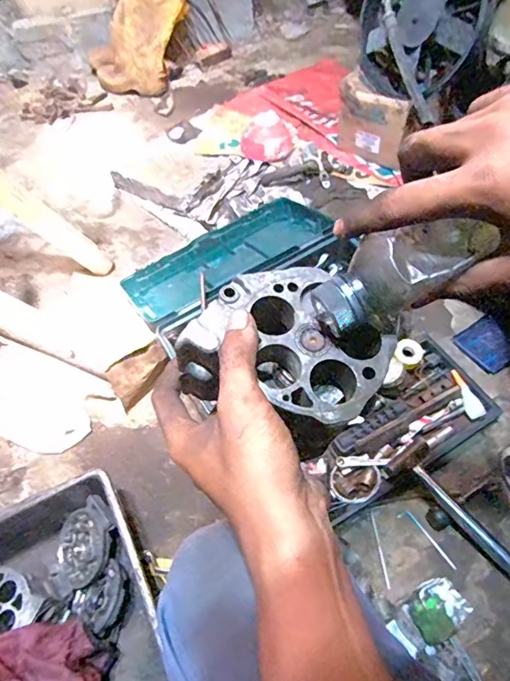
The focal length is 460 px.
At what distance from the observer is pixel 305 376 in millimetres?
271

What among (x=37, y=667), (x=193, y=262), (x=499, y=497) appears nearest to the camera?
(x=37, y=667)

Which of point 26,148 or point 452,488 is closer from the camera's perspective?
point 452,488

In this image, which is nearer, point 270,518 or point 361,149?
point 270,518

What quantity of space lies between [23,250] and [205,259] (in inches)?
20.46

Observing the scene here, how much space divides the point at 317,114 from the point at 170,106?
1.504ft

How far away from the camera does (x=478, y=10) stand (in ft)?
3.309

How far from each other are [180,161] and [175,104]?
33.2 centimetres

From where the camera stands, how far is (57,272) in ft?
3.866

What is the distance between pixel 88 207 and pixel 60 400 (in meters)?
0.605

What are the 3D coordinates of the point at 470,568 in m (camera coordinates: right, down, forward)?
(0.334, 0.353, 0.693)

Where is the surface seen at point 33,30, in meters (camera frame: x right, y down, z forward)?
(-0.735, -1.028, 1.626)

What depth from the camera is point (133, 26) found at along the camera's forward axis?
1.509 meters

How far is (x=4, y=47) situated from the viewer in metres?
1.635

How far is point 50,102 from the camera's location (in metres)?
1.566

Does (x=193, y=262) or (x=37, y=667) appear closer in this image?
(x=37, y=667)

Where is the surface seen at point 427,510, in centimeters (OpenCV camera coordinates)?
(28.4, 27.8, 74.1)

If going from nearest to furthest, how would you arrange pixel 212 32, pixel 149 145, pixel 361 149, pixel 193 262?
pixel 193 262 → pixel 361 149 → pixel 149 145 → pixel 212 32

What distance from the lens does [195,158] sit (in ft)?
4.267

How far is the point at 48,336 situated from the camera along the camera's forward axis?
0.802 m

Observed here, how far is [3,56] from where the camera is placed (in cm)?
165.2

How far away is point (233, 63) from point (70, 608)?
162.1 cm

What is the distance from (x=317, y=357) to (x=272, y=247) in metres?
0.796
